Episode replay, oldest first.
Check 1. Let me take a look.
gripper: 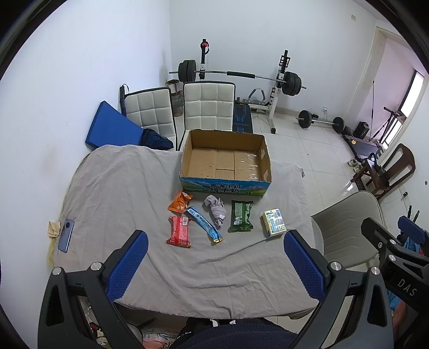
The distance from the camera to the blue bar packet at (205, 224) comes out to 54.5 cm.
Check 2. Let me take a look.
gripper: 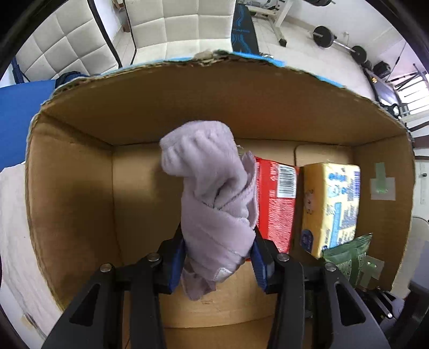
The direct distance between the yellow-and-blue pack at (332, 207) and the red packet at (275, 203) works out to 5.3 cm.
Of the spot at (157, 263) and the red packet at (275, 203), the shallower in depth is the spot at (157, 263).
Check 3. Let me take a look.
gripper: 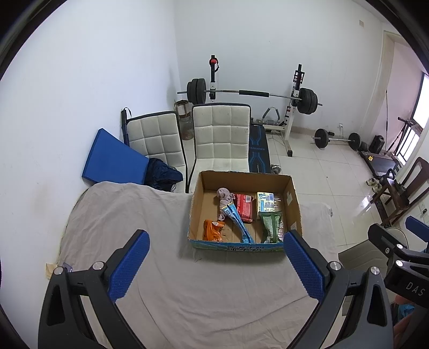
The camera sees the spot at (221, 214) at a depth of 53.5 cm.
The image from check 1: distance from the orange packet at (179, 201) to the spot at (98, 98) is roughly 80.4 cm
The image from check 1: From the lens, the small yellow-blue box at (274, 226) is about 52.0 cm away.
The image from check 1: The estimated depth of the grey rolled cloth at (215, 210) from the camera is 56.2 cm.
